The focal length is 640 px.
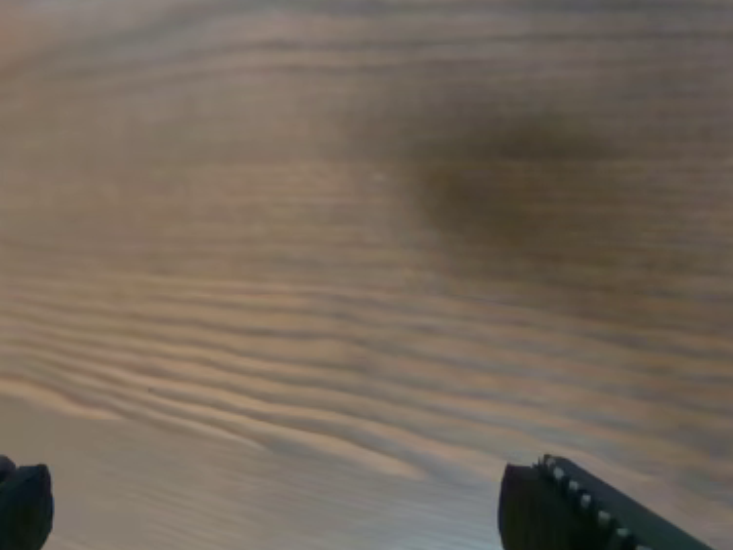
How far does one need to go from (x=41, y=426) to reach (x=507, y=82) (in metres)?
0.30

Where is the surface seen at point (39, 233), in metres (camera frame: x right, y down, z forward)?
(-0.200, -0.026, 0.365)

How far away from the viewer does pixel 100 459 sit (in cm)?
31.7

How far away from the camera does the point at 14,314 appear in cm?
35.6

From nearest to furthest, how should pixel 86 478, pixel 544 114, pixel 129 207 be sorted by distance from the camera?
pixel 544 114 < pixel 86 478 < pixel 129 207

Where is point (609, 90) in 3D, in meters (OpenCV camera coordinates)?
(0.103, -0.079, 0.287)

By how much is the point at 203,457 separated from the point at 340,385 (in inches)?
3.06

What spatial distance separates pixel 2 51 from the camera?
1.355 feet

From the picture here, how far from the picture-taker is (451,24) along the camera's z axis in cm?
31.5

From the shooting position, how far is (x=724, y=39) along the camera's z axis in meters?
0.28

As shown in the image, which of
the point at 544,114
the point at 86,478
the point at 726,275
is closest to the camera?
the point at 726,275

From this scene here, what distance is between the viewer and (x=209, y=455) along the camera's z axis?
30.0cm

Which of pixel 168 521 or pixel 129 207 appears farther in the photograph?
pixel 129 207

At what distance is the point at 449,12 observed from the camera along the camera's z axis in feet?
1.04

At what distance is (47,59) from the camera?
0.40 meters

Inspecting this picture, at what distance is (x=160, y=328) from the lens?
32.4 centimetres

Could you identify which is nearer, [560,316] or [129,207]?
[560,316]

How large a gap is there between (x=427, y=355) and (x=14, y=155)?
0.980ft

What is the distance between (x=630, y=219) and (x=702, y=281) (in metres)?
0.04

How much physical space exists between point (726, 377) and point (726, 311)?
0.03m

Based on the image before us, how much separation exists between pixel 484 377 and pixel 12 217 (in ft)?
0.99

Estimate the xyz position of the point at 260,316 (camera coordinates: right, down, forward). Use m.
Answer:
(-0.053, 0.021, 0.309)

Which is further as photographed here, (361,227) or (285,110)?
(285,110)
